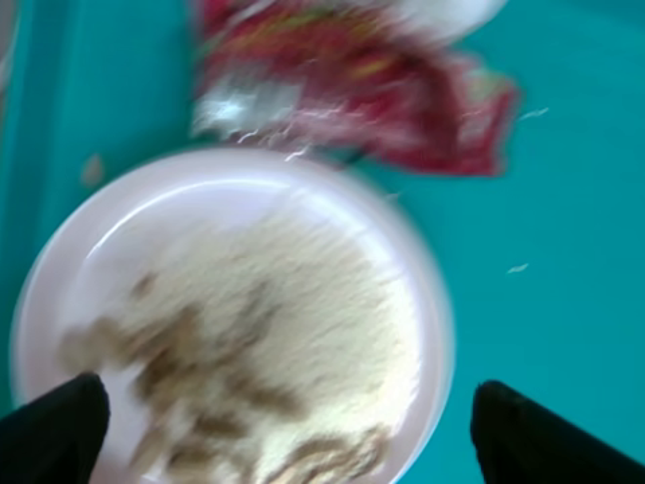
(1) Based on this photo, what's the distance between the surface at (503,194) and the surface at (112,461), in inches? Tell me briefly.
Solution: Approximately 9.0 in.
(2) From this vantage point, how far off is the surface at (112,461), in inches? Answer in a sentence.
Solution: It's 8.0 in away.
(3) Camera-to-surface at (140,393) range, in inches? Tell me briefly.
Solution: Approximately 7.8 in.
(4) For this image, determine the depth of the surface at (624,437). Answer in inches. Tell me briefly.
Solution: Roughly 9.6 in from the viewpoint.
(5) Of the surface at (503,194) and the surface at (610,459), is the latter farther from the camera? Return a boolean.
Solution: False
